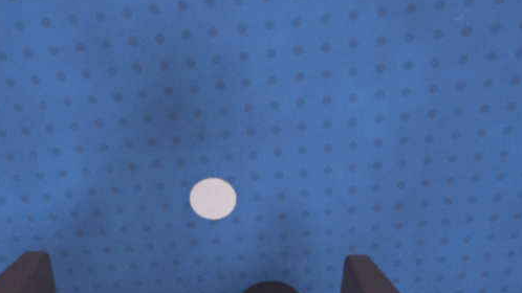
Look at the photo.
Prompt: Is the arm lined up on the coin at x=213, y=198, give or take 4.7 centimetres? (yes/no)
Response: yes

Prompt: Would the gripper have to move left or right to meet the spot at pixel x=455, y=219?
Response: right

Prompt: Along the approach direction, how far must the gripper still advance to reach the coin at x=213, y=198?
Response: 10.9 centimetres

